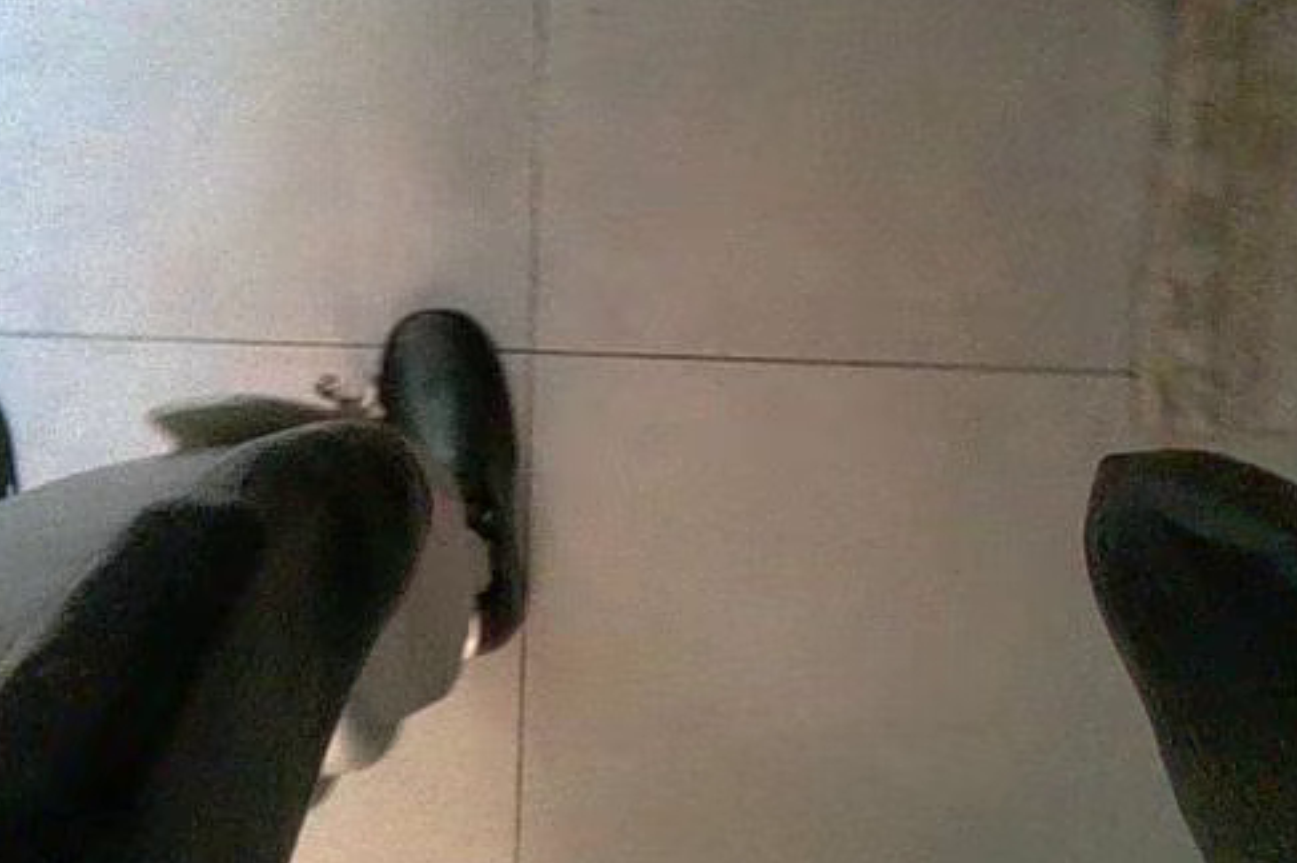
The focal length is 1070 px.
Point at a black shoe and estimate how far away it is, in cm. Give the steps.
Pixel: (440, 374)
Endpoints: (414, 314), (526, 596)
Size in pixels = sqrt((526 - 414)**2 + (596 - 314)**2) = 303 px
Actual size ~ 17.7 cm
Distance = focal length * actual size / size in pixels = 1070 * 17.7 / 303 = 62.5 cm
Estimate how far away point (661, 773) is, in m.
0.644
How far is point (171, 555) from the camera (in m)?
0.070
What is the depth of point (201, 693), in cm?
6.3
